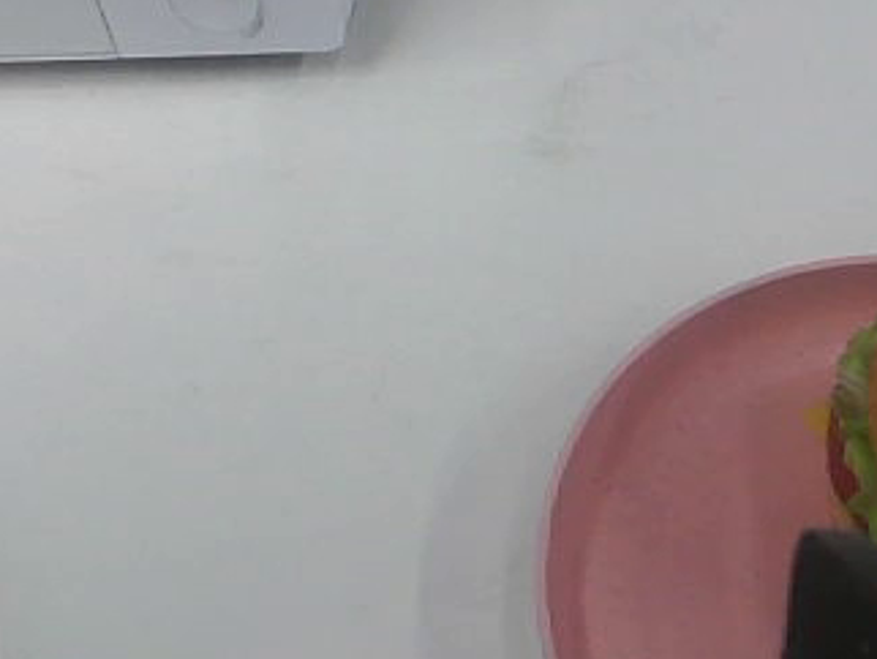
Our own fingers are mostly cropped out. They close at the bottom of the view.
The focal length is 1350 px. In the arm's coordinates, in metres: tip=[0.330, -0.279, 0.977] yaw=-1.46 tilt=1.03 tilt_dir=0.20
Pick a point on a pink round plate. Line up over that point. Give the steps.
Pink round plate: at (690, 486)
Going straight down, the gripper lands: below the picture
Offset right in the picture ≈ 0.060 m
Offset up in the picture ≈ 0.142 m
Picture right, in the arm's axes = (cos(yaw), sin(yaw)) = (cos(-1.46), sin(-1.46)) = (0.111, -0.994)
Picture up, in the arm's axes = (-sin(yaw), cos(yaw)) = (0.994, 0.111)
Move = offset right × picture right + offset up × picture up = 0.060 × (0.111, -0.994) + 0.142 × (0.994, 0.111) = (0.148, -0.044) m
Goal = tip + move = (0.330, -0.279) + (0.148, -0.044) = (0.478, -0.323) m
Distance to move = √(0.148² + (-0.044)²) = 0.154 m
Lined up to begin with (within 0.02 m)? 0.154 ≥ 0.02, so no
